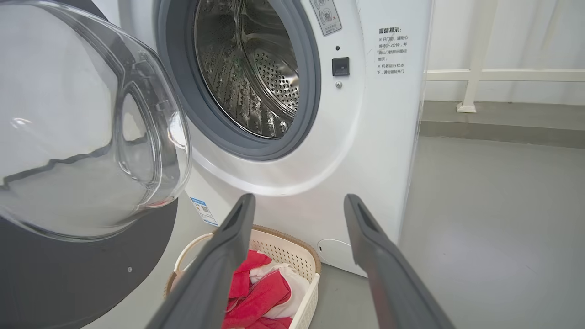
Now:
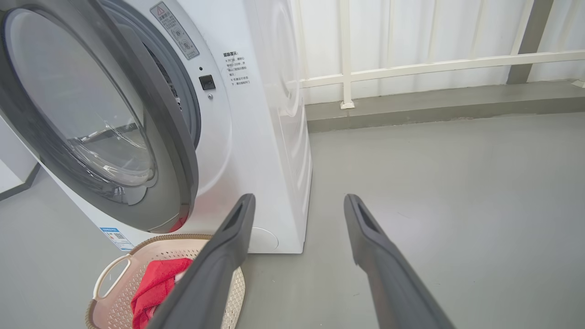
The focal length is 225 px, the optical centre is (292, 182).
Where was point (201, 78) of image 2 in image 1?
[334, 61]
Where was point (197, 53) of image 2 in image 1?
[339, 27]
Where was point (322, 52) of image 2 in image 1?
[447, 40]
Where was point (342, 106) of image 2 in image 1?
[458, 108]
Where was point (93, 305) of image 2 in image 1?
[173, 278]
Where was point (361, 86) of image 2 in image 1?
[487, 87]
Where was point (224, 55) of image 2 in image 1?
[379, 31]
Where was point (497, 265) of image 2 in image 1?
out of view
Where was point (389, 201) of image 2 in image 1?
[513, 246]
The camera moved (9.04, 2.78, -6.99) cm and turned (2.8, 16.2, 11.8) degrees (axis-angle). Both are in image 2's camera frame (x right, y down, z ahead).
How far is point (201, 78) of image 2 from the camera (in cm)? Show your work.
In image 1: (334, 61)
Lens distortion: small
Corrected for the turn = (334, 61) rotated by (-2.8, -16.2, -11.8) degrees = (246, 75)
Disparity in x = 246 - 201 = 45 px
Pixels from centre = 246 - 292 = -46 px
Depth = (focal length × move right - pixels from centre × move ahead) / disparity = (225 × 9.04 - (-46) × (-6.99)) / 45 = (2034 - 321.54) / 45 = 1712.46 / 45 = 38.1 cm
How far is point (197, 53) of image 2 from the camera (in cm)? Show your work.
In image 1: (339, 27)
Lens distortion: small
Corrected for the turn = (339, 27) rotated by (-2.8, -16.2, -11.8) degrees = (244, 43)
Disparity in x = 244 - 197 = 47 px
Pixels from centre = 244 - 292 = -48 px
Depth = (focal length × move right - pixels from centre × move ahead) / disparity = (225 × 9.04 - (-48) × (-6.99)) / 47 = (2034 - 335.52) / 47 = 1698.48 / 47 = 36.1 cm
